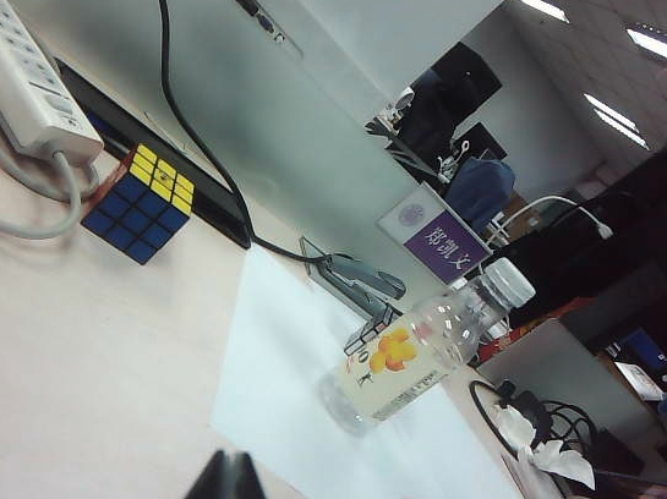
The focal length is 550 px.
If the picture were rotated 270 degrees clockwise, would the white power strip appear above or below the bottle at [388, 371]?
(A) above
(B) below
-> B
Compared with panning left, does panning the camera right carry more or less chance of the white power strip blocking the middle of the view?
(A) more
(B) less
-> B
With a dark bar growing down from the image's top, would the white power strip stay uncovered longer than the bottle at [388, 371]?
(A) yes
(B) no
-> B
Suppose the image is rotated 180 degrees. Which of the bottle at [388, 371] or the white power strip would end up nearer the bottom edge?
(A) the white power strip
(B) the bottle
-> A
